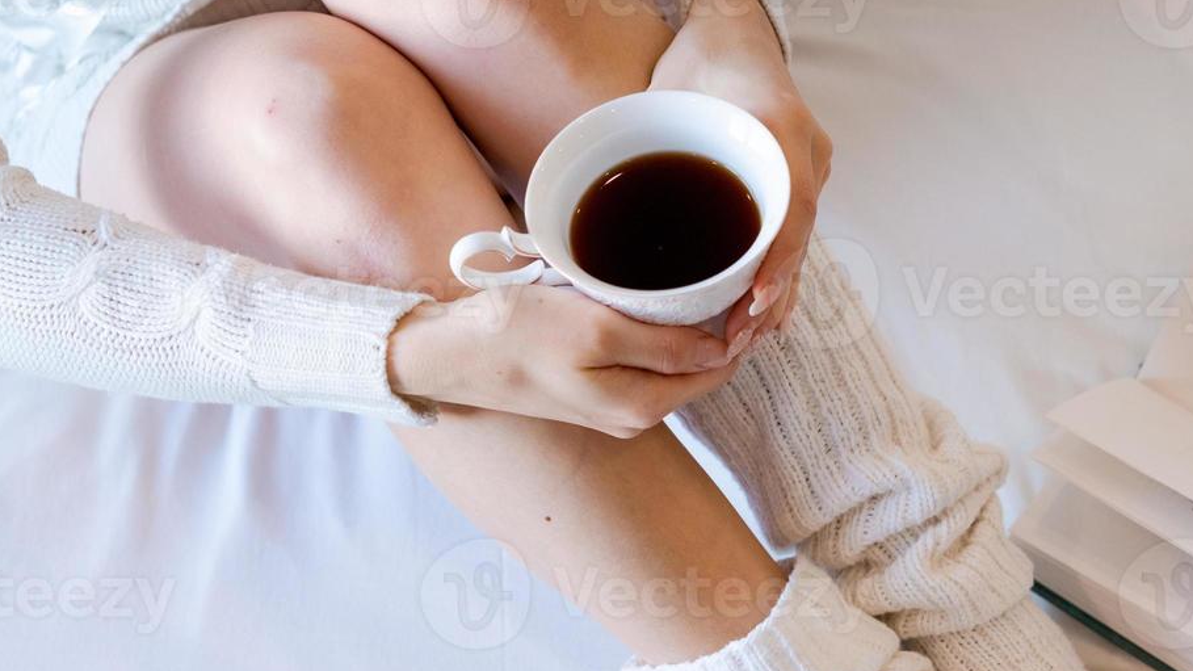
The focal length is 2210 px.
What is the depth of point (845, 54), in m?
1.202
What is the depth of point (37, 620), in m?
1.030
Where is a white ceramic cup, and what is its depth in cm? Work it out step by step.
Location: (614, 149)
Opposite edges: (452, 264), (780, 149)
Apparent span = √((780 − 452)² + (264 − 149)²) = 348 px
Physical span ≈ 12.3 cm
Distance from the camera = focal length × physical span ÷ apparent span = 2210 × 12.3 ÷ 348 = 78.1 cm
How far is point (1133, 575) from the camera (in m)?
1.049
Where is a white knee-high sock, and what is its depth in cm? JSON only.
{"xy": [1009, 650], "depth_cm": 99.0}
